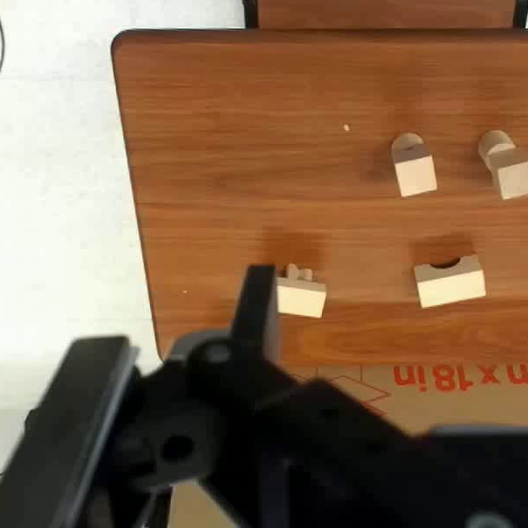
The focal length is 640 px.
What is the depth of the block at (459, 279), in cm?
60.1
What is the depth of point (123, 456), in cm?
10.3
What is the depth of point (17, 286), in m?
1.52
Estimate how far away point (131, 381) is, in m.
0.11
